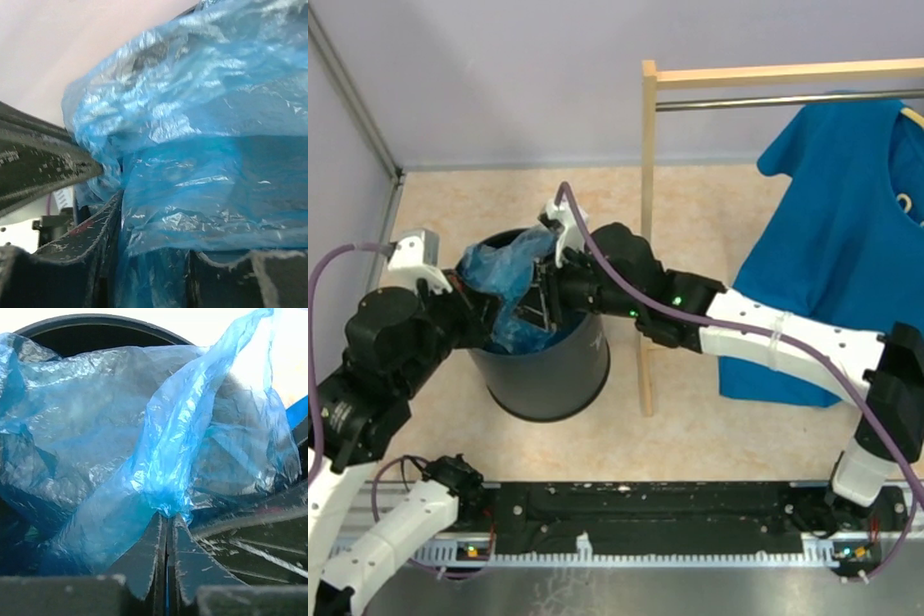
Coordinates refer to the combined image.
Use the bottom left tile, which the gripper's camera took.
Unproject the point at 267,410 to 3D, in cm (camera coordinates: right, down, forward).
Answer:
(5.8, -2.6, 16.9)

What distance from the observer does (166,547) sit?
0.104m

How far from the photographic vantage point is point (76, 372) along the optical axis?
0.209 metres

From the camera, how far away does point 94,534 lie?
15.5 centimetres

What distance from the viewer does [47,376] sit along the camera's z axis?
20.2 cm

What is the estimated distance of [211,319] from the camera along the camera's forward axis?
668 millimetres

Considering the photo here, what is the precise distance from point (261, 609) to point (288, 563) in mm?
136

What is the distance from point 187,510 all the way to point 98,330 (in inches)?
6.09

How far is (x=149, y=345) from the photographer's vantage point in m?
0.254

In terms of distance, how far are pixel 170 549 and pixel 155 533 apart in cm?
1.3

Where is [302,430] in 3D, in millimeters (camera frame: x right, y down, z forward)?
(76, -16, 168)

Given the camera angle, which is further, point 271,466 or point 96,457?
point 96,457

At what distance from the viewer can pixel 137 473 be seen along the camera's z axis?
144mm

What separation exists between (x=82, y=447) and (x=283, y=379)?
613 millimetres

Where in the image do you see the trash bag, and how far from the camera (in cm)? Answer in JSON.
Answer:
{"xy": [90, 436], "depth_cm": 19.3}

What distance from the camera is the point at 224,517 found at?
5.95 inches

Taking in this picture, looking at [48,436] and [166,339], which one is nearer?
[48,436]

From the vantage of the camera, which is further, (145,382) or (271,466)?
(145,382)
